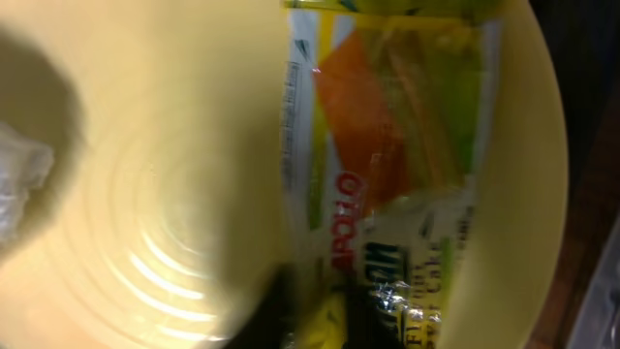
From the lens, the spot at pixel (376, 156) is about 8.6cm away.
From the lens, the spot at pixel (29, 124) is about 8.5cm away.
From the lens, the spot at pixel (276, 110) is about 8.7cm away.
From the lens, the spot at pixel (233, 113) is about 8.8cm away.
From the lens, the spot at pixel (124, 205) is about 9.3cm away.
From the lens, the spot at pixel (404, 194) is about 8.7cm away.
The range from the camera to the spot at pixel (201, 61) is 8.8cm.
